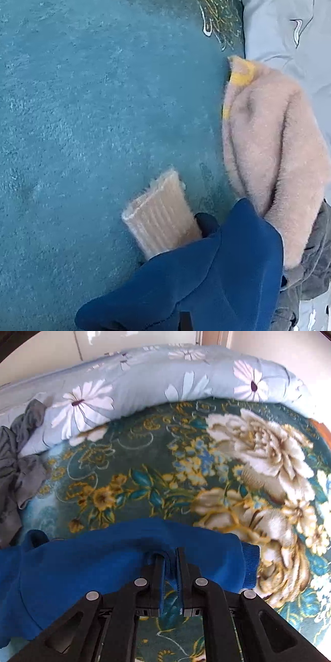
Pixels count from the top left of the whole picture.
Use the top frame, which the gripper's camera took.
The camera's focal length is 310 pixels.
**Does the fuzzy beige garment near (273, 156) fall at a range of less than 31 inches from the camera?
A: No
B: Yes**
B

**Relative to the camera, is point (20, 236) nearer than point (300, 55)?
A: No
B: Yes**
B

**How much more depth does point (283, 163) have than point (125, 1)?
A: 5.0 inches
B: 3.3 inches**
B

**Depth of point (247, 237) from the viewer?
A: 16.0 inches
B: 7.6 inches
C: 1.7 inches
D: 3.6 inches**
B

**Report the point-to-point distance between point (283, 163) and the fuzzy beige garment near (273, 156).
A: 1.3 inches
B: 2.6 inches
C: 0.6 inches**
C

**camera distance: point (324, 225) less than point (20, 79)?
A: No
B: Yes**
A

